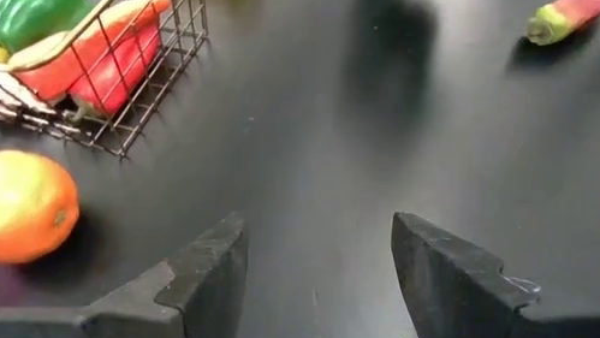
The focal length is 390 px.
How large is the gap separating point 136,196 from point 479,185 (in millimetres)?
252

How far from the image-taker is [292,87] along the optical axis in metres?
0.345

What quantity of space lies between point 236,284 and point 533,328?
0.188 ft

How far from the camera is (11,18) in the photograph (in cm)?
30.1

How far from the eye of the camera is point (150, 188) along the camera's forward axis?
0.956 ft

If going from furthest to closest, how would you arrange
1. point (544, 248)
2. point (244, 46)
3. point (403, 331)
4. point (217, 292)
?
point (244, 46) > point (544, 248) > point (403, 331) > point (217, 292)

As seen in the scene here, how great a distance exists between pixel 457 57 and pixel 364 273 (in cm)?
22.5

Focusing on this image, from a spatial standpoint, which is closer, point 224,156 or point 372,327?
point 372,327

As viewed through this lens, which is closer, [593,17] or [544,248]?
[544,248]

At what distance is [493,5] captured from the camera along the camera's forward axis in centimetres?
39.8

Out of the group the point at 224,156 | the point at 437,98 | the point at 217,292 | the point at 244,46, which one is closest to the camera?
the point at 217,292

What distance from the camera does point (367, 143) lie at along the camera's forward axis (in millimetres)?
308

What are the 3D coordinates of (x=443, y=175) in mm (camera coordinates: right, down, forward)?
(105, 4, 291)

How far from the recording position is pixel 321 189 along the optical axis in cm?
28.7

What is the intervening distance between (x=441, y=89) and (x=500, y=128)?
0.057 metres

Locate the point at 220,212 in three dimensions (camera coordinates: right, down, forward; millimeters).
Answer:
(-57, 31, 279)

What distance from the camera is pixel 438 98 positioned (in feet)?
1.090

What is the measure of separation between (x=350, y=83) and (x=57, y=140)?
0.840 ft

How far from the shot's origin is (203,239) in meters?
0.085

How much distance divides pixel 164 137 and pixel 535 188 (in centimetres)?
28.6

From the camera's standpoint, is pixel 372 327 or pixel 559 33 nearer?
pixel 372 327

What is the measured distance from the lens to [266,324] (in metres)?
0.237

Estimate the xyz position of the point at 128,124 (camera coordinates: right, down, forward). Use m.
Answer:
(-0.147, -0.038, 0.325)
